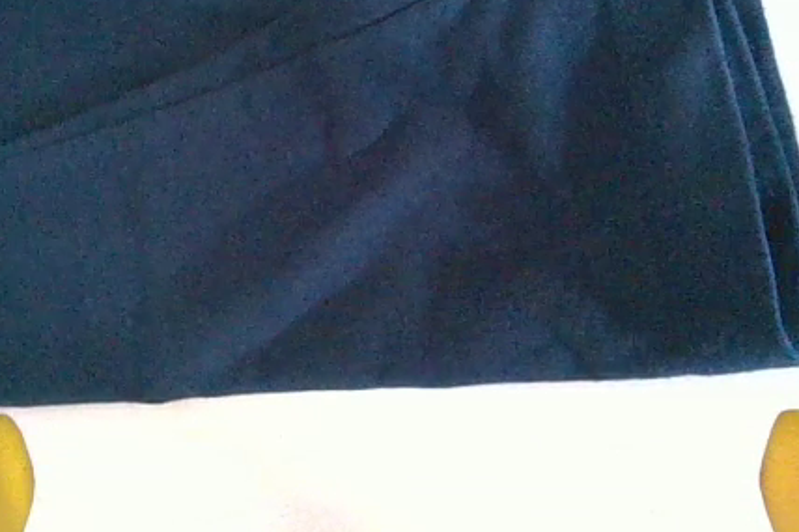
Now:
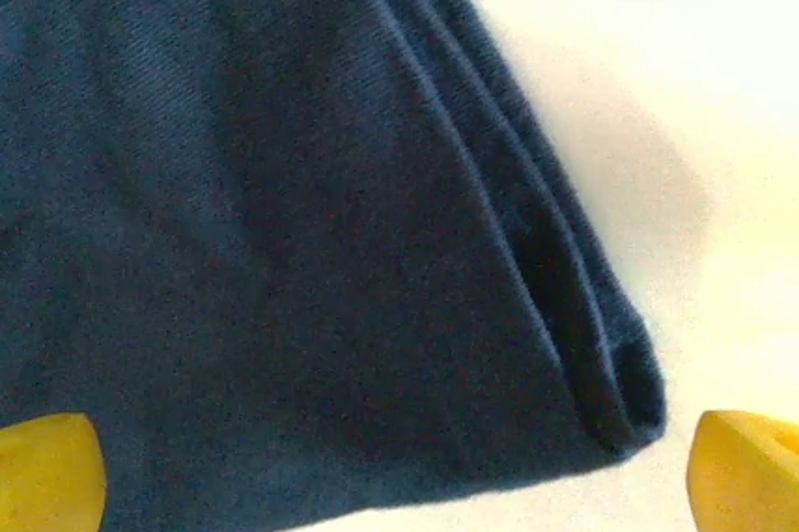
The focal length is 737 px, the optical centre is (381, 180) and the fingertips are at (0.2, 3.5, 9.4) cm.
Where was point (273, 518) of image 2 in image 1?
[523, 368]
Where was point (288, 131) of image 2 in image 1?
[622, 95]
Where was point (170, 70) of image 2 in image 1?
[556, 42]
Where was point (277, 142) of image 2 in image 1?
[611, 101]
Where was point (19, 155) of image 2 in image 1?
[424, 76]
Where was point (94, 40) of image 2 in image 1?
[516, 12]
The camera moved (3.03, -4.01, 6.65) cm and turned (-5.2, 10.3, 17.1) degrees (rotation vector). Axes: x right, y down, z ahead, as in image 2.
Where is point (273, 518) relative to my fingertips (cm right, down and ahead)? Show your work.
In image 1: (523, 368)
Lens distortion: small
Without the rotation = (523, 368) rotated by (5.2, -10.3, -17.1) degrees = (426, 267)
Parallax in y = 267 - 518 = -251 px
Pixels from centre = 267 - 180 = 87 px
Depth = (focal length · move down - pixels from centre · move ahead) / parallax = (737 · (-4.01) - 87 · 6.65) / (-251) = (-2955.37 - 578.55) / (-251) = -3533.92 / (-251) = 14.1 cm
Right of the camera = (x - centre x) · depth / focal length = (273 - 381) · 14.1 / 737 = -2.1 cm
Down from the camera = (y - centre y) · depth / focal length = (518 - 180) · 14.1 / 737 = 6.5 cm
Offset = (right, down, depth) - fingertips = (-2.1, 6.5, 14.1) - (0.2, 3.5, 9.4) = (-2.3, 3.0, 4.7) cm
Between the fingers? no
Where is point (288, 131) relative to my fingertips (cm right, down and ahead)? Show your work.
In image 1: (622, 95)
Lens distortion: small
Without the rotation = (622, 95) rotated by (5.2, -10.3, -17.1) degrees = (443, -15)
Parallax in x = 443 - 288 = 155 px
Pixels from centre = 443 - 381 = 62 px
Depth = (focal length · move right - pixels from centre · move ahead) / parallax = (737 · 3.03 - 62 · 6.65) / 155 = (2233.11 - 412.3) / 155 = 1820.81 / 155 = 11.7 cm
Right of the camera = (x - centre x) · depth / focal length = (288 - 381) · 11.7 / 737 = -1.5 cm
Down from the camera = (y - centre y) · depth / focal length = (131 - 180) · 11.7 / 737 = -0.8 cm
Offset = (right, down, depth) - fingertips = (-1.5, -0.8, 11.7) - (0.2, 3.5, 9.4) = (-1.7, -4.3, 2.3) cm
Between the fingers? no
